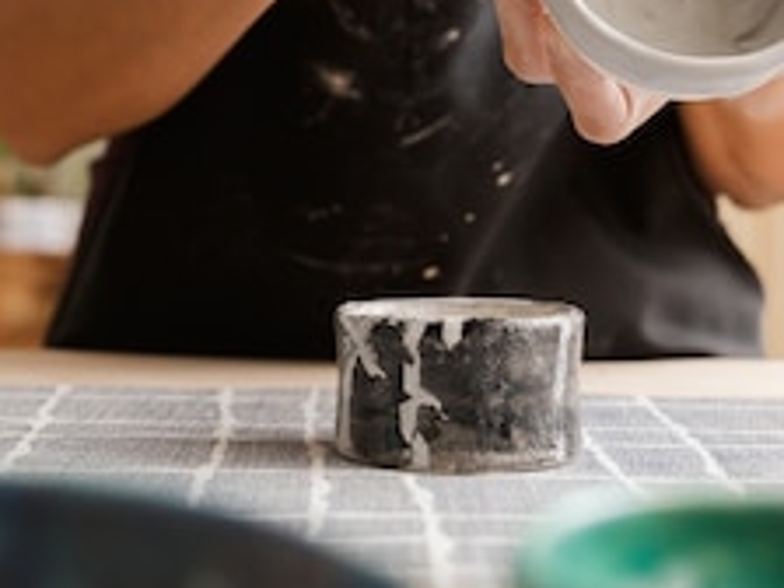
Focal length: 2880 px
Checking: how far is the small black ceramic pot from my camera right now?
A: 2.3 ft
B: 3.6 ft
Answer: B
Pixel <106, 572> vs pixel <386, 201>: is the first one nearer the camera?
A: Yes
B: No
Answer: A
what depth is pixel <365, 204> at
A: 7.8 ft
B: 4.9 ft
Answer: B
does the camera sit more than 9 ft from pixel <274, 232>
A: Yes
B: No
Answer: B
